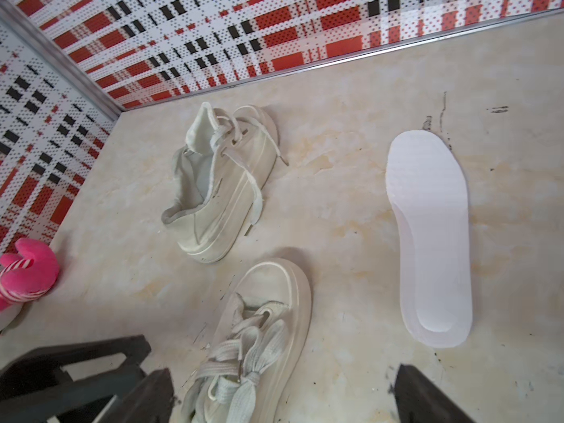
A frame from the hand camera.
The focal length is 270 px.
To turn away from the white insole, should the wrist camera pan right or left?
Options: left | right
left
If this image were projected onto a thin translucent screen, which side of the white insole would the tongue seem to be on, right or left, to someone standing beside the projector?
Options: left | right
left
